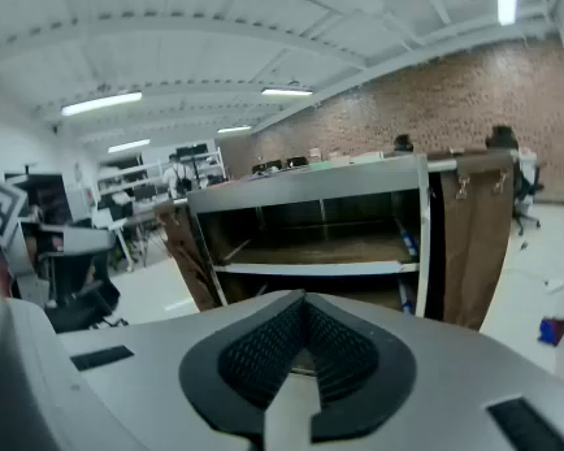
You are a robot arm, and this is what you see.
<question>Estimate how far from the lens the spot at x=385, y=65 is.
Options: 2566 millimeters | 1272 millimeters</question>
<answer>2566 millimeters</answer>
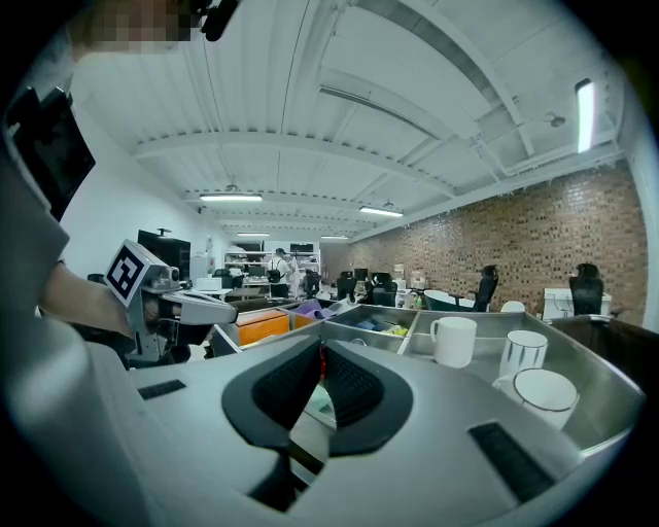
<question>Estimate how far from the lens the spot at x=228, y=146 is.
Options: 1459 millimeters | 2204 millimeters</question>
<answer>1459 millimeters</answer>
